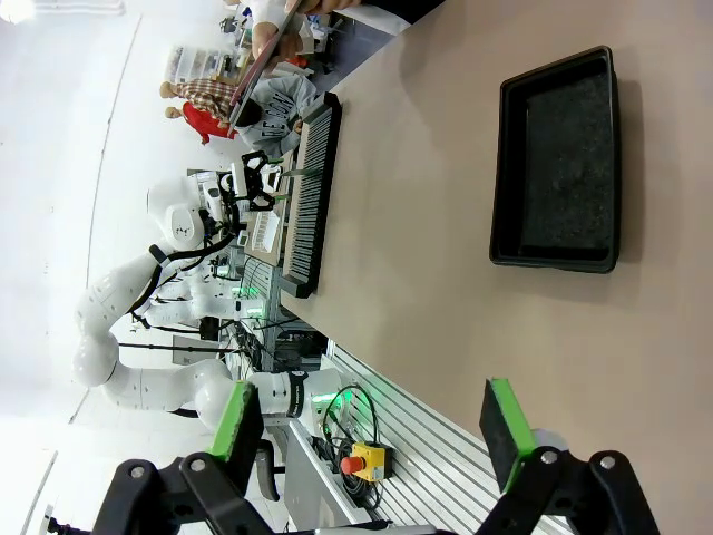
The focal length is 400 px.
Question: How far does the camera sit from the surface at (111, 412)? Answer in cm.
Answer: Somewhere near 452.7 cm.

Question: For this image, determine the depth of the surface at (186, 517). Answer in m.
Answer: Depth: 0.092 m.

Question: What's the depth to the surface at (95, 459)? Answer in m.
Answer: The surface at (95, 459) sits about 3.350 m away.

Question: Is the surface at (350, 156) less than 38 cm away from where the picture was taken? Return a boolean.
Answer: false

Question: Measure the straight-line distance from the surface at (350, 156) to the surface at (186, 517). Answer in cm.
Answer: I'd say 78.5 cm.

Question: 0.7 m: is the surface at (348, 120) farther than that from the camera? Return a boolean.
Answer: true

